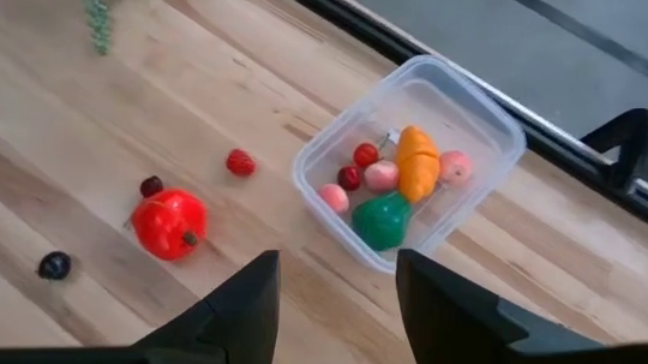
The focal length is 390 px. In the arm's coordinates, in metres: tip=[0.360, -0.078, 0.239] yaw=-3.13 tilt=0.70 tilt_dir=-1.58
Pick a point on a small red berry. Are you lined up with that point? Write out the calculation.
Small red berry: pixel (241, 163)
Where the gripper would land if lowered straight down: (313, 312)
Error right in the picture: about -0.067 m
Error up in the picture: about 0.132 m
Picture right, in the arm's axes = (cos(yaw), sin(yaw)) = (cos(-3.13), sin(-3.13)) = (-1.000, -0.012)
Picture up, in the arm's axes = (-sin(yaw), cos(yaw)) = (0.012, -1.000)
Move = error right * picture right + error up * picture up = -0.067 * (-1.000, -0.012) + 0.132 * (0.012, -1.000) = (0.069, -0.131) m
New position = tip + move = (0.360, -0.078) + (0.069, -0.131) = (0.429, -0.209) m
Distance to move = sqrt(0.069^2 + (-0.131)^2) = 0.148 m
Lined up (within 0.02 m)? 0.148 >= 0.02, so no
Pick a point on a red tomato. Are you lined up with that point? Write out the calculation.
Red tomato: pixel (169, 216)
Where the gripper would land if lowered straight down: (313, 312)
Error right in the picture: about -0.116 m
Error up in the picture: about 0.069 m
Picture right, in the arm's axes = (cos(yaw), sin(yaw)) = (cos(-3.13), sin(-3.13)) = (-1.000, -0.012)
Picture up, in the arm's axes = (-sin(yaw), cos(yaw)) = (0.012, -1.000)
Move = error right * picture right + error up * picture up = -0.116 * (-1.000, -0.012) + 0.069 * (0.012, -1.000) = (0.117, -0.068) m
New position = tip + move = (0.360, -0.078) + (0.117, -0.068) = (0.477, -0.146) m
Distance to move = sqrt(0.117^2 + (-0.068)^2) = 0.135 m
Lined up (within 0.02 m)? 0.135 >= 0.02, so no
